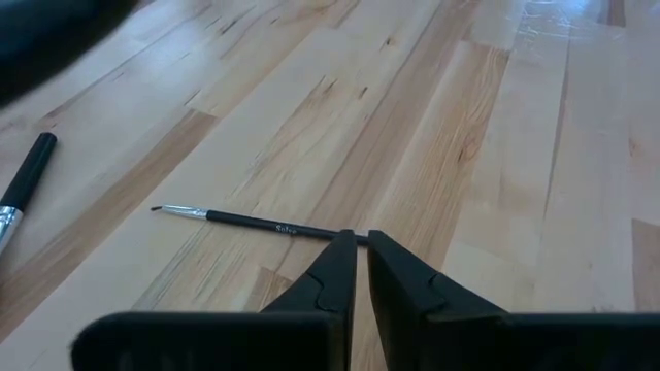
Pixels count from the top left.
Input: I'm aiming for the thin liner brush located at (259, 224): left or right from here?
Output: left
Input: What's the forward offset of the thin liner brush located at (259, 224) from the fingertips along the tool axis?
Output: approx. 73 mm
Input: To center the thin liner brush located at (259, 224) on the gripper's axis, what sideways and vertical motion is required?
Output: left 51 mm, then down 27 mm
